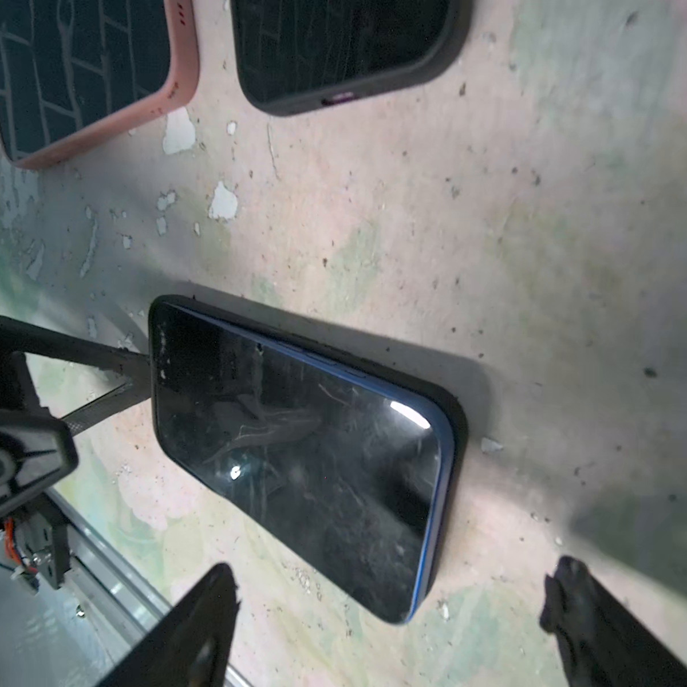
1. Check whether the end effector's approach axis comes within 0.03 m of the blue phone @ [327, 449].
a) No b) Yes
b)
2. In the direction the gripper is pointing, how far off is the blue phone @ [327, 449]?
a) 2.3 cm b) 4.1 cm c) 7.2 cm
b)
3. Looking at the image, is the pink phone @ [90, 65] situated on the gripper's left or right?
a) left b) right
a)
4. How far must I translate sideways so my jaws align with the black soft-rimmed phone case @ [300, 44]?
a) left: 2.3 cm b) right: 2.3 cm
a)
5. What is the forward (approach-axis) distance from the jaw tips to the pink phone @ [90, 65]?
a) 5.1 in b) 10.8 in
a)
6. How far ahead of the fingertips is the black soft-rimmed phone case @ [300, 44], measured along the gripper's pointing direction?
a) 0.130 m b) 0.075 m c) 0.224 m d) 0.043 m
b)
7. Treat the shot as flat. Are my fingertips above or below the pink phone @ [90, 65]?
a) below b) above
a)
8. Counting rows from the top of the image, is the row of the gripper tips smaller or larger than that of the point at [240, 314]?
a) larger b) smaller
a)
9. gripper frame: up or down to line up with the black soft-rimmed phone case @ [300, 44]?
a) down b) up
b)
